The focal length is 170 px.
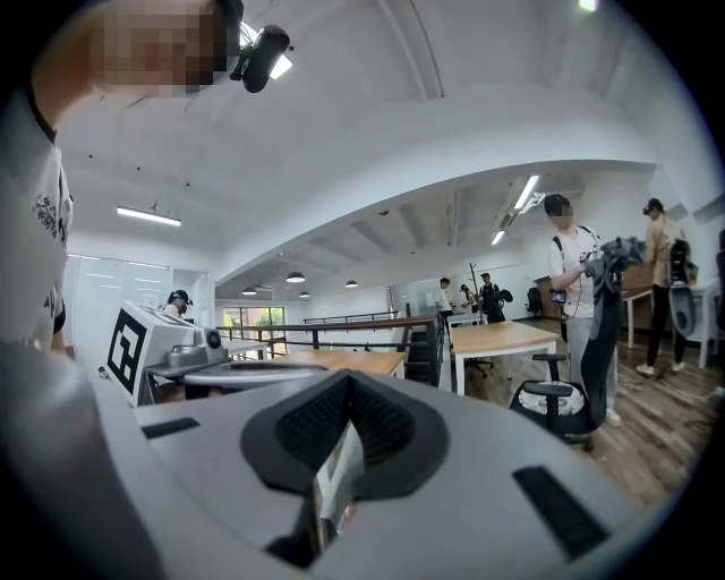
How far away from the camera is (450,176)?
3.833 ft

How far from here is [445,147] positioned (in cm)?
118.9

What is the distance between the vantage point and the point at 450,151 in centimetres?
116.9

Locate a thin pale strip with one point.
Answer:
(337,477)

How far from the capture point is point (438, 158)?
121.9cm

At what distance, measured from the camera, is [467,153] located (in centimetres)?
109.6
